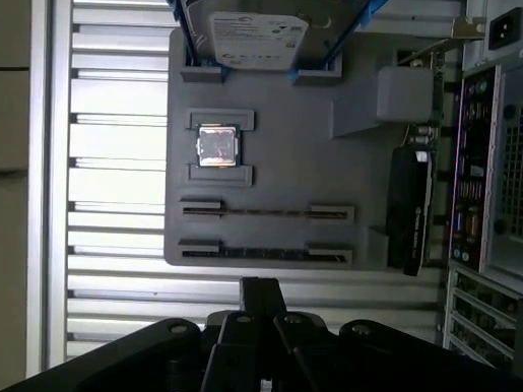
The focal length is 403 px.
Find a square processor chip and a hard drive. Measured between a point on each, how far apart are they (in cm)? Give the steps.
Square processor chip: at (218, 146), depth ≈ 33.5 cm
Hard drive: at (276, 19), depth ≈ 22.9 cm
Offset in the image plane ≈ 7.4 cm
Depth offset = 33.5 − 22.9 = 10.6 cm
Straight-line distance = √(offset in the image plane² + depth offset²) = √(7.4² + 10.6²) = 12.9 cm
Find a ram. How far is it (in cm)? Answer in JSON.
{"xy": [266, 253], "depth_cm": 34.9}
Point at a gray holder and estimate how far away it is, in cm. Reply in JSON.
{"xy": [312, 157], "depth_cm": 34.6}
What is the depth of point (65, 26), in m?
0.350
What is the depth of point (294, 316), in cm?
12.0
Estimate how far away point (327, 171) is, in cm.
34.7
